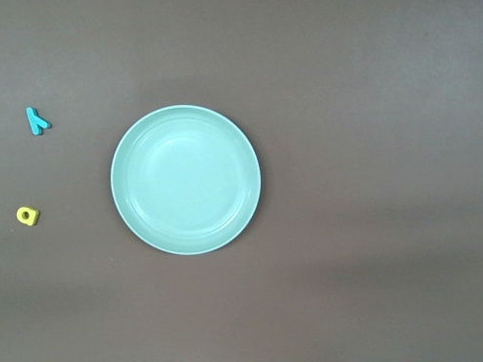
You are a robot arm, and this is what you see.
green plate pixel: (185, 179)
